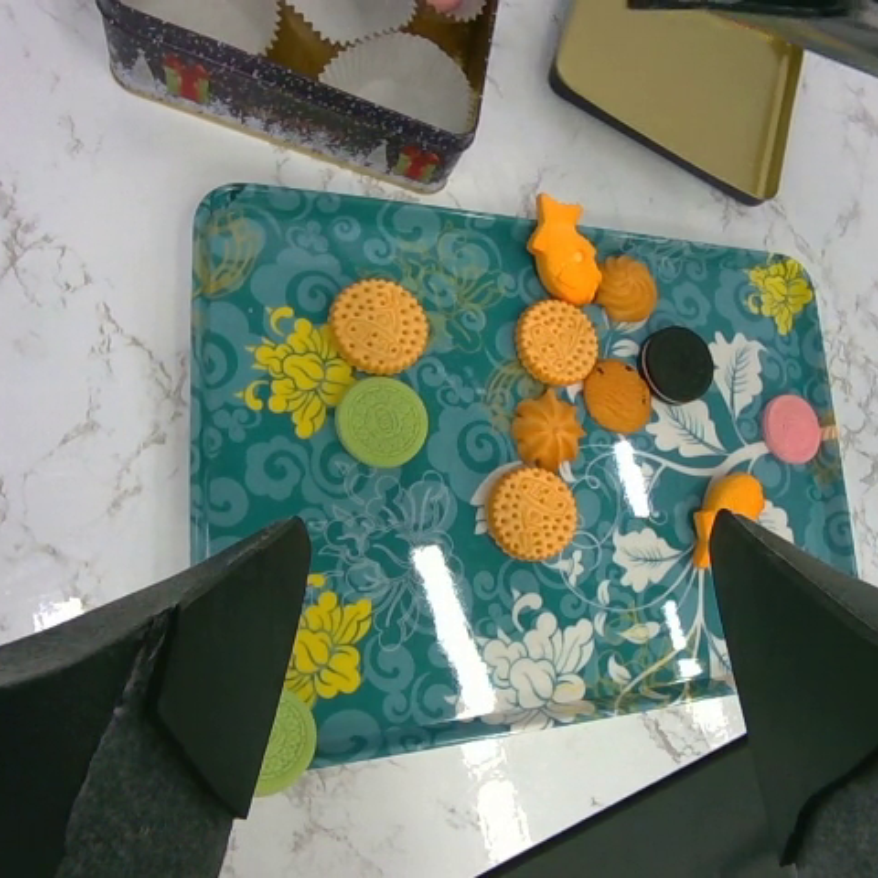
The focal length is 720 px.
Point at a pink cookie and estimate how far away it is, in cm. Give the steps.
Pixel: (789, 419)
Endpoints: (792, 396), (792, 463)
Span in pixels = 463 − 396 = 67 px
Actual span ≈ 4.3 cm
Distance from the camera = focal length × actual span ÷ span in pixels = 720 × 4.3 ÷ 67 = 46.2 cm
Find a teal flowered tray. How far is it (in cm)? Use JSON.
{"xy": [436, 641], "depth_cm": 34.3}
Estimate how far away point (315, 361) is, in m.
0.345
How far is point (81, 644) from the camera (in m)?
0.083
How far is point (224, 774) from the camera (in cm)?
10.7
